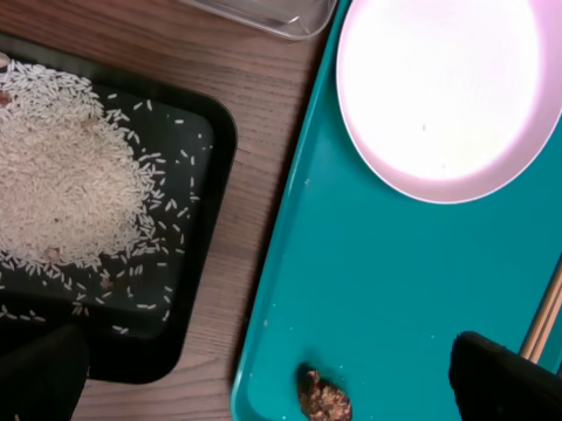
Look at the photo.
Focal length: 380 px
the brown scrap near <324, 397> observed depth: 291 millimetres
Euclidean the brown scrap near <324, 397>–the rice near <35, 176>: 256 millimetres
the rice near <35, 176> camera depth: 232 millimetres
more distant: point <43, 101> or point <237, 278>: Point <237, 278>
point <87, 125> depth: 234 millimetres
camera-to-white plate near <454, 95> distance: 290 millimetres
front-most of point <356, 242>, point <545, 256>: Point <356, 242>
